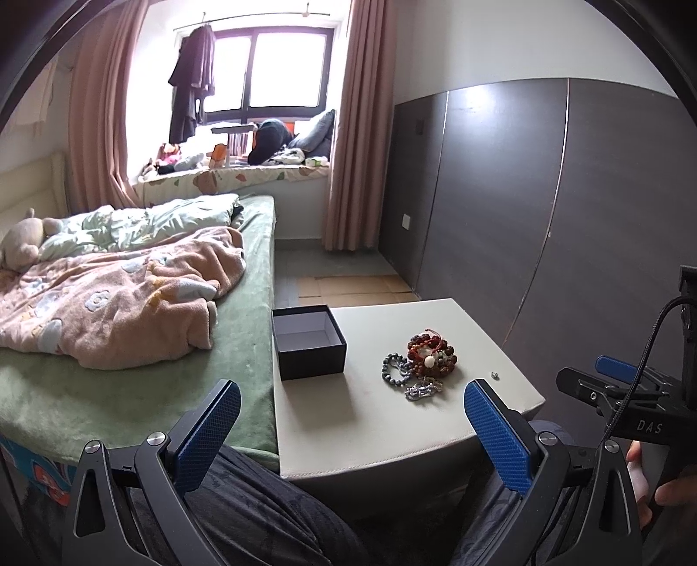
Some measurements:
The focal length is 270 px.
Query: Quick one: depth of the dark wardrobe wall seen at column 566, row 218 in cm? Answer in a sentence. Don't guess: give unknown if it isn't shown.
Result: The distance between the lens and the dark wardrobe wall seen at column 566, row 218 is 55.7 cm.
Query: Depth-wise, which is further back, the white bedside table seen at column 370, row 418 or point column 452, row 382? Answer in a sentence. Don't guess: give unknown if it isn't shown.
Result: Ranking the white bedside table seen at column 370, row 418 and point column 452, row 382 by depth, the farther comes out as point column 452, row 382.
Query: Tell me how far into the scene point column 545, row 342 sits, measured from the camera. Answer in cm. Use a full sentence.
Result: The distance between the camera and point column 545, row 342 comes out to 67.3 cm.
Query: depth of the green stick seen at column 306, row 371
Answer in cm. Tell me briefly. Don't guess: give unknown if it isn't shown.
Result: unknown
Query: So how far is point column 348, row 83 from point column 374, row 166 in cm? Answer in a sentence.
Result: Point column 348, row 83 and point column 374, row 166 are 62.1 cm apart.
